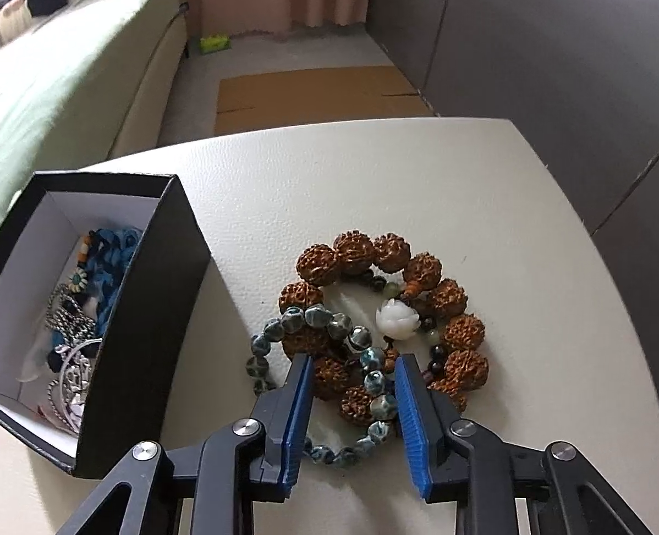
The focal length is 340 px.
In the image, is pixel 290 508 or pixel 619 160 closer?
pixel 290 508

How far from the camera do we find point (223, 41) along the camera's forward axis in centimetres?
118.1

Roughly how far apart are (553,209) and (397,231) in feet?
0.381

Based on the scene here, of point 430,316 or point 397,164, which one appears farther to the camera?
point 397,164

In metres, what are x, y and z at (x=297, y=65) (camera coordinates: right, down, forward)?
(-0.132, -0.755, 1.108)

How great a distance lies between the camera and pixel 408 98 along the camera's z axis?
1.005 meters

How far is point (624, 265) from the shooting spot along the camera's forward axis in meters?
0.409

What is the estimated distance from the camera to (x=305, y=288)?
140 mm

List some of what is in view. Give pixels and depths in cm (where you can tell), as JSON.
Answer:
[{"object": "brown knobbly-bead bracelet", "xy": [455, 298]}, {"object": "green bed", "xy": [37, 109]}, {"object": "grey wardrobe wall", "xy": [598, 32]}, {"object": "white table", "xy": [460, 202], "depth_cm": 19.1}, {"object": "black box", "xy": [152, 312], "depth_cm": 11.5}, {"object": "blue-green glazed-bead bracelet", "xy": [317, 320]}]

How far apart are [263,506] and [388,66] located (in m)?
1.362

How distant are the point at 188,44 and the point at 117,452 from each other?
1628 mm

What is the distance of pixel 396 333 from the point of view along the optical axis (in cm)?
13.9

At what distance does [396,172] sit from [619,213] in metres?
0.482

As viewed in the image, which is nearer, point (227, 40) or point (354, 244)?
point (354, 244)

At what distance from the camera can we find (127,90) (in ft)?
1.723

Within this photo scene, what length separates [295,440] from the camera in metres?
0.077

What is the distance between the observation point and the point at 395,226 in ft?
0.592

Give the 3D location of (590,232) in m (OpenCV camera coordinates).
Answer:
(0.471, -0.068, 0.480)
